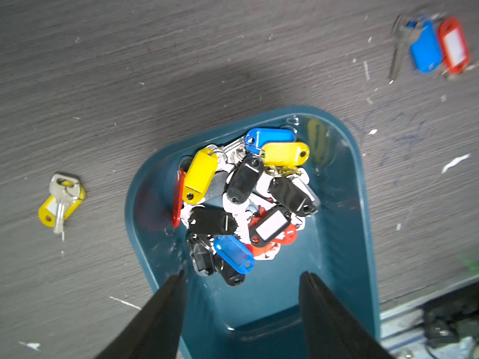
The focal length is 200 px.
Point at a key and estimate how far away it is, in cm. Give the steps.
Pixel: (242, 197)
Edges: (231, 202), (257, 157)
Apparent span = sqrt((257 - 231)^2 + (202 - 157)^2) = 52 px
Physical span: about 4.6 cm
Distance = focal length * physical span / apparent span = 200 * 4.6 / 52 = 17.7 cm
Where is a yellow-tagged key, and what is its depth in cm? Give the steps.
Pixel: (61, 202)
Edges: (49, 226), (74, 175)
Apparent span = sqrt((74 - 49)^2 + (226 - 175)^2) = 57 px
Physical span: about 5.3 cm
Distance = focal length * physical span / apparent span = 200 * 5.3 / 57 = 18.6 cm
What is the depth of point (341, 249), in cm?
19.3
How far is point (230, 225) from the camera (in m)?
0.185
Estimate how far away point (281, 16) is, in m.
0.172
